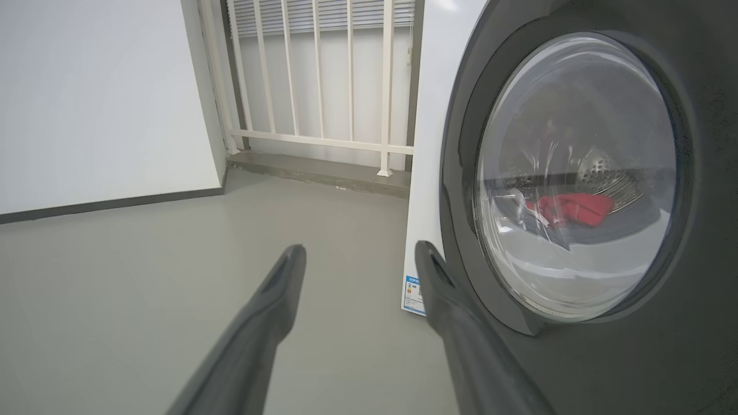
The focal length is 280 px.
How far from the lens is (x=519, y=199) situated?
0.52 meters

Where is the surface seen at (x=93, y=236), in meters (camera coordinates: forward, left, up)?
(1.043, 1.035, -0.144)

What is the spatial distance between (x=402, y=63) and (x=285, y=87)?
1.921 feet

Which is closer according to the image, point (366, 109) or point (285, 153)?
point (366, 109)

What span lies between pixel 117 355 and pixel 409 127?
116.5 centimetres

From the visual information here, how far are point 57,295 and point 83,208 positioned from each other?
657 millimetres

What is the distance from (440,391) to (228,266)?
694mm

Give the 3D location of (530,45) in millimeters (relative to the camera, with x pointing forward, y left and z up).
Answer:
(365, -214, 202)

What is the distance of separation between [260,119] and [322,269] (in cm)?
101.1

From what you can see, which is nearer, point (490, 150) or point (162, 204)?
point (490, 150)

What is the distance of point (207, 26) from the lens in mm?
1341

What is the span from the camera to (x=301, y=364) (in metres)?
0.60

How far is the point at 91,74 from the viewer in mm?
1076

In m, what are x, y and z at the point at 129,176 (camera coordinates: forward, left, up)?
(1.276, 1.085, 0.102)

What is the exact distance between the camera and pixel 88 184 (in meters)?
1.22

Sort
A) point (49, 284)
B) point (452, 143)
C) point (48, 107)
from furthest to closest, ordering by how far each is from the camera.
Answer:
point (48, 107) > point (49, 284) > point (452, 143)

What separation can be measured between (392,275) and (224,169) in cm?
118.2

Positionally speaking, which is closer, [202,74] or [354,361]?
[354,361]

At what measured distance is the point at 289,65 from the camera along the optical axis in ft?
4.23

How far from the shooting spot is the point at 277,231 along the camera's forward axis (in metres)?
1.07

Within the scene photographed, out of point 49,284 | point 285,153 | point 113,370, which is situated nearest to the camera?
point 113,370

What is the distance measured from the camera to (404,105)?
119.8 cm

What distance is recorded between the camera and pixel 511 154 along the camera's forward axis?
48.5 cm
